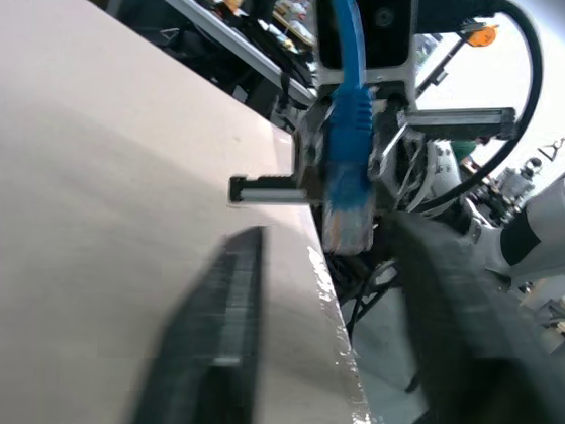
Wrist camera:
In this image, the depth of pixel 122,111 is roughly 351 mm.
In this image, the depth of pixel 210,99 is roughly 520 mm.
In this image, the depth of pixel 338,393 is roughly 241 mm.
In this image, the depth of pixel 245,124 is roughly 525 mm.
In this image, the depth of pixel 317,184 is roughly 105 mm.
